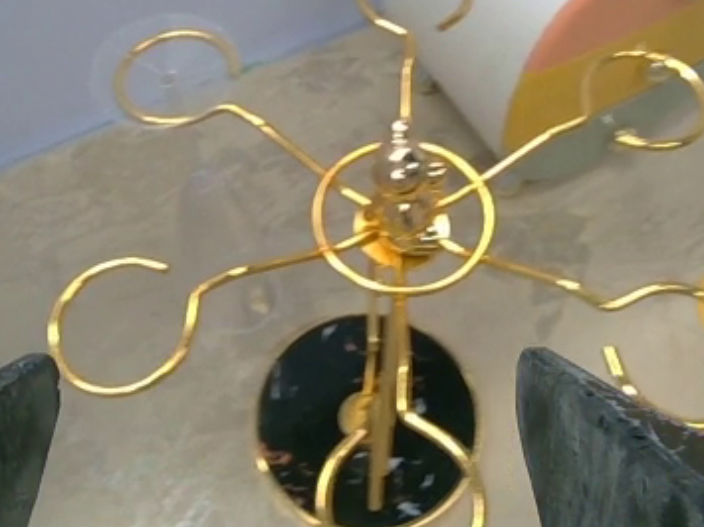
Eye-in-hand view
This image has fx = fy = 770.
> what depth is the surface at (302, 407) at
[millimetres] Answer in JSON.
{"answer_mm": 531}
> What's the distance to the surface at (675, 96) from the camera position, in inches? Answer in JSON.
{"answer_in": 23.9}
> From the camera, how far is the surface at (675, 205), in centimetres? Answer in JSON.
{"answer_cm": 63.8}
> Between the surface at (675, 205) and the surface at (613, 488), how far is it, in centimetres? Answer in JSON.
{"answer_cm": 58.8}
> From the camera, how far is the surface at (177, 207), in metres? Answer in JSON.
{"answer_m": 0.629}
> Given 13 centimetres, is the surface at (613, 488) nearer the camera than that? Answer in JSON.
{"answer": true}
